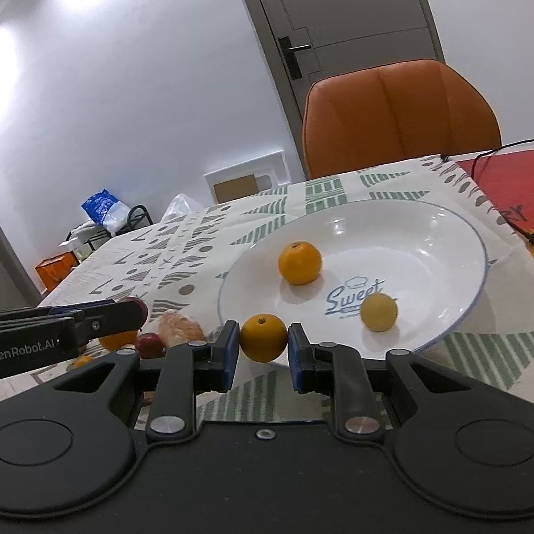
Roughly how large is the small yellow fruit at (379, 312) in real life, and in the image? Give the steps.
Real size: about 2.7 cm
Endpoints: (379, 292), (379, 332)
Size in pixels = 332 - 292 = 40 px
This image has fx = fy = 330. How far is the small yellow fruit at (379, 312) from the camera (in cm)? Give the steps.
Depth = focal length * real size / size in pixels = 330 * 2.7 / 40 = 22.3 cm
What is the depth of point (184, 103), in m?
1.639
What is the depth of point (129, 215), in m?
1.864
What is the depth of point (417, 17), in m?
1.215
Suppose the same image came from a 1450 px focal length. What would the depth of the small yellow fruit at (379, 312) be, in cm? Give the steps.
Depth = focal length * real size / size in pixels = 1450 * 2.7 / 40 = 97.9 cm
